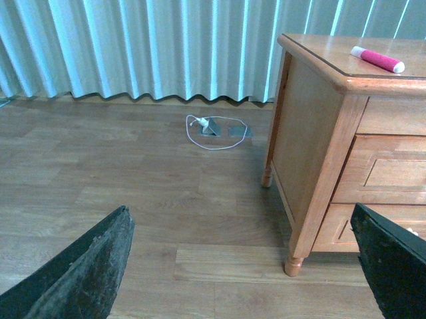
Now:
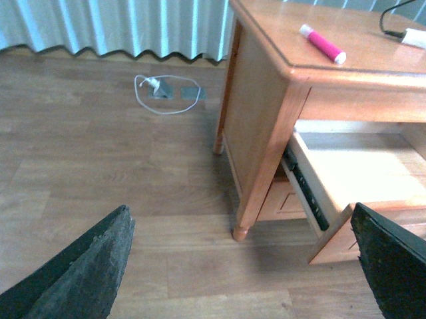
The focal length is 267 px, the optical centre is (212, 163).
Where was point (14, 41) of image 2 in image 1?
[88, 90]
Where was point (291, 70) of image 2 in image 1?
[348, 79]
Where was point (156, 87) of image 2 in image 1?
[205, 126]
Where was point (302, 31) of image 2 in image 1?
[354, 51]
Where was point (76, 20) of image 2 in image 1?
[139, 71]
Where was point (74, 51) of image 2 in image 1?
[134, 97]
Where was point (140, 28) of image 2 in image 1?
[193, 75]
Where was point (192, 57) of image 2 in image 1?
[238, 99]
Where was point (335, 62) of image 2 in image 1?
[393, 72]
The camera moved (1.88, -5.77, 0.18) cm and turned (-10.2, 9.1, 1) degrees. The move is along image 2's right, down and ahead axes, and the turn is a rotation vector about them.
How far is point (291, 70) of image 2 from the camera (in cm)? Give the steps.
Same point in image 1: (348, 79)
Lens distortion: small
Without the rotation = (348, 79) rotated by (10.2, -9.1, -1) degrees = (304, 29)
Parallax in y = 29 - 70 = -41 px
Pixels from centre = 29 - 163 = -134 px
Depth = (focal length * move down - pixels from centre * move ahead) / parallax = (267 * (-5.77) - (-134) * 0.18) / (-41) = (-1540.59 - (-24.12)) / (-41) = -1516.47 / (-41) = 37.0 cm
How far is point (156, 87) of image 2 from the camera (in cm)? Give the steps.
Same point in image 1: (205, 126)
Lens distortion: small
Without the rotation = (205, 126) rotated by (10.2, -9.1, -1) degrees = (160, 75)
Parallax in y = 75 - 87 = -12 px
Pixels from centre = 75 - 163 = -88 px
Depth = (focal length * move down - pixels from centre * move ahead) / parallax = (267 * (-5.77) - (-88) * 0.18) / (-12) = (-1540.59 - (-15.84)) / (-12) = -1524.75 / (-12) = 127.1 cm
